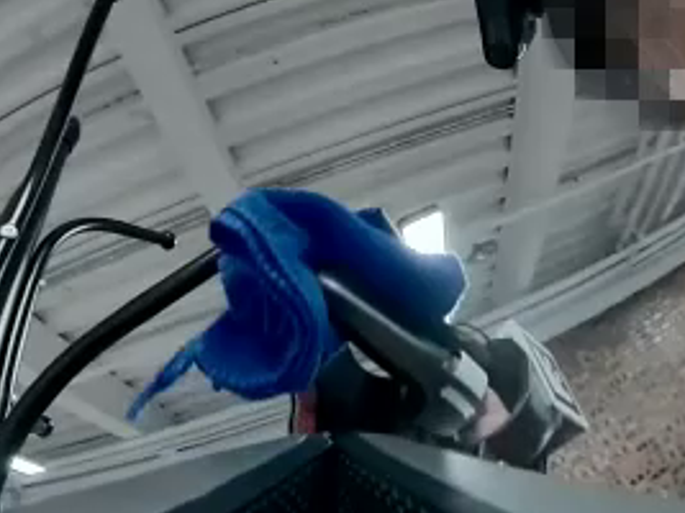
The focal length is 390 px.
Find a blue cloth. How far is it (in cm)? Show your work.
Pixel: (275, 239)
Edge pixels: (278, 190), (303, 388)
Size in the image = sqrt((303 - 278)^2 + (388 - 190)^2) = 200 px
Physical size: about 8.8 cm
Distance = focal length * physical size / size in the image = 390 * 8.8 / 200 = 17.2 cm
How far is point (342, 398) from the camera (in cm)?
19.2
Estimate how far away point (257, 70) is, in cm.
156.4
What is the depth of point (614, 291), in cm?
312.7
